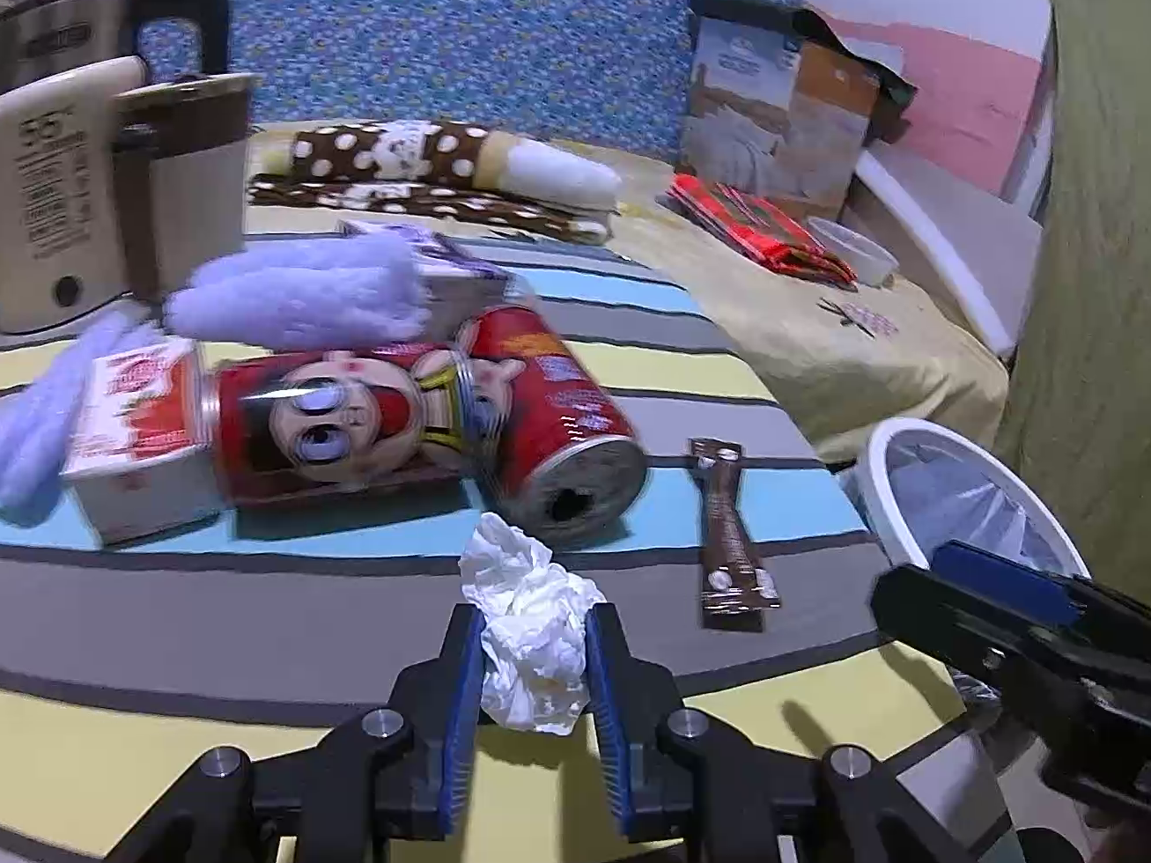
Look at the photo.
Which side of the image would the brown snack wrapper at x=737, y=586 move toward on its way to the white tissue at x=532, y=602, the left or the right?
left

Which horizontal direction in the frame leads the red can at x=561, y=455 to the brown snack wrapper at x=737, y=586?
right

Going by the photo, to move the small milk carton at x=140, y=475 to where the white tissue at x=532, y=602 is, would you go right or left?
right

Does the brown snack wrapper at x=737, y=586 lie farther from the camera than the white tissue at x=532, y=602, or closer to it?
farther

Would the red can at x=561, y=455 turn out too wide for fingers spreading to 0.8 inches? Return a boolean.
true

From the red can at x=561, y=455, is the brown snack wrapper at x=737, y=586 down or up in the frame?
down

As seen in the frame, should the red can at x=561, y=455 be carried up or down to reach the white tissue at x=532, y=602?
down

